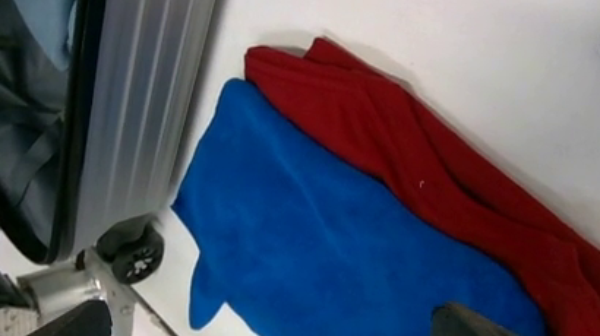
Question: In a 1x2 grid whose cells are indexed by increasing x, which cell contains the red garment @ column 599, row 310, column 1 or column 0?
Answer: Column 1.

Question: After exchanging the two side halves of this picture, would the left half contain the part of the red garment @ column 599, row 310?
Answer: Yes.

